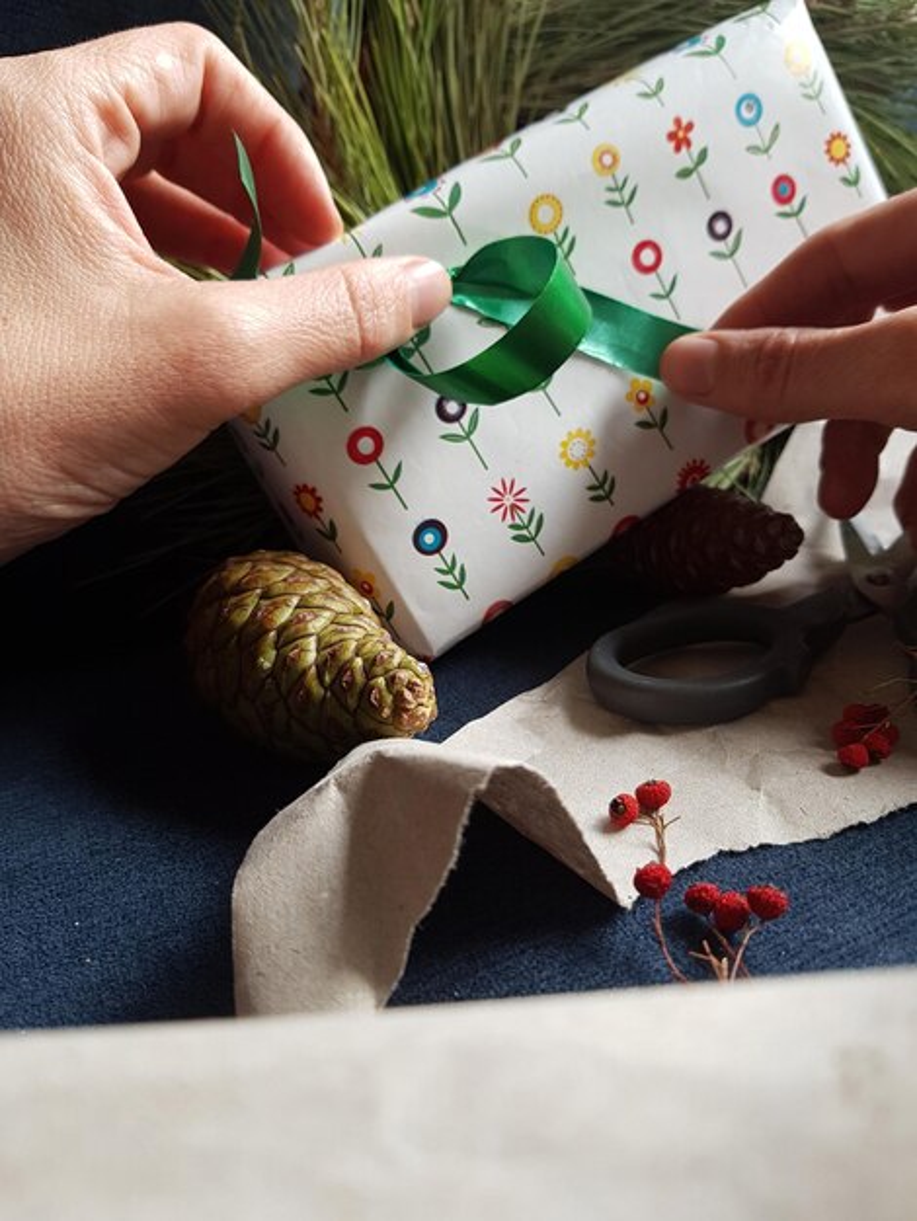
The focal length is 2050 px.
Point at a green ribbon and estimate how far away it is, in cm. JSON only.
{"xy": [541, 326], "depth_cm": 52.6}
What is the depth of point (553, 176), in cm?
54.7
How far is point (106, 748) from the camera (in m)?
0.54
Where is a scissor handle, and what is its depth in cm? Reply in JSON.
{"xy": [709, 629], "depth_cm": 54.1}
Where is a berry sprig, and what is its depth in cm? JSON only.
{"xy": [699, 894], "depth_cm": 45.0}
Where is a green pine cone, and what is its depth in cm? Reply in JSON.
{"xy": [303, 658], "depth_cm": 49.9}
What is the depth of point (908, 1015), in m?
0.33
